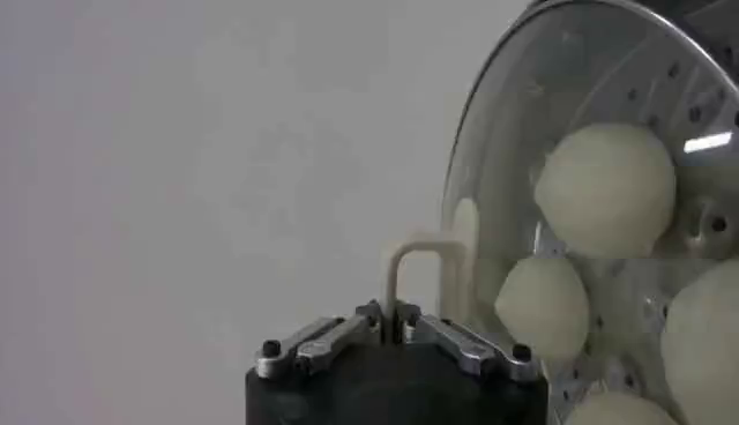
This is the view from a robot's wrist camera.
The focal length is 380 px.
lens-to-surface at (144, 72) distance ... 46.9 cm
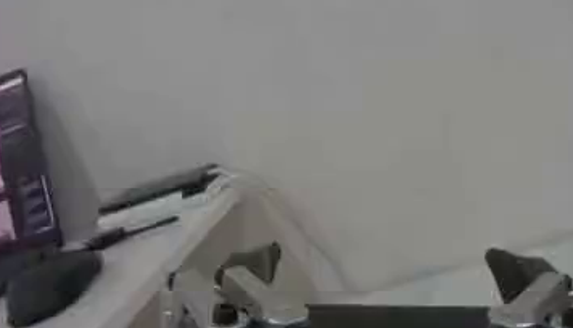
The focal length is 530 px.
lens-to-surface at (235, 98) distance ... 72.3 cm
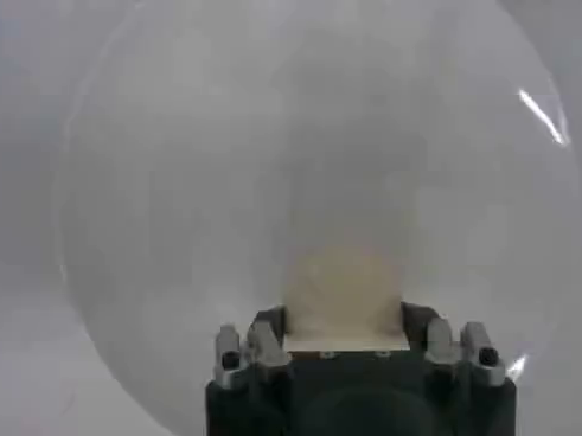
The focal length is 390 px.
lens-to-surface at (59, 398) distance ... 22.8 cm
